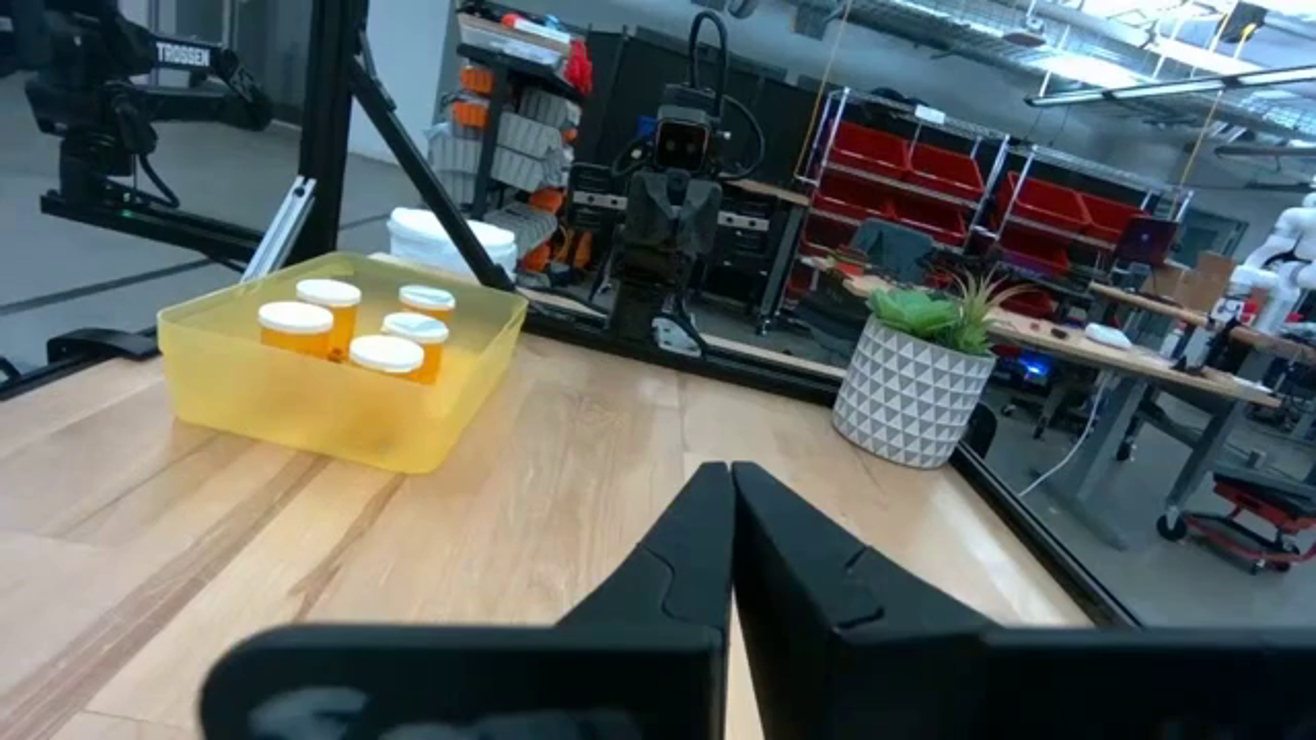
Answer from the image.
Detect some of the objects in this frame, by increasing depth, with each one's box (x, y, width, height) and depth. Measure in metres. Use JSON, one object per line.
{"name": "yellow plastic bin", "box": [158, 253, 368, 220], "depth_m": 0.397}
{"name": "potted succulent plant", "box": [833, 273, 199, 196], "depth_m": 0.626}
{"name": "orange storage bin", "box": [450, 101, 37, 26], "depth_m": 2.475}
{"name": "orange storage bin", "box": [459, 66, 35, 29], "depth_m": 2.507}
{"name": "cardboard box", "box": [1197, 253, 39, 29], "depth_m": 3.190}
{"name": "red storage bin", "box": [1001, 290, 56, 29], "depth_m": 3.534}
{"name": "red storage bin", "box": [829, 121, 80, 58], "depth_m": 4.196}
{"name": "red storage bin", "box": [999, 228, 72, 47], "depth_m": 4.219}
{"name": "red storage bin", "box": [1080, 193, 65, 50], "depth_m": 4.221}
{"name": "red storage bin", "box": [907, 144, 76, 57], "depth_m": 4.228}
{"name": "red storage bin", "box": [997, 173, 95, 59], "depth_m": 4.229}
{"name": "red storage bin", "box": [812, 173, 82, 49], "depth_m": 4.235}
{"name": "red storage bin", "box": [800, 216, 57, 39], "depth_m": 4.241}
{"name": "red storage bin", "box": [894, 199, 72, 50], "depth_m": 4.249}

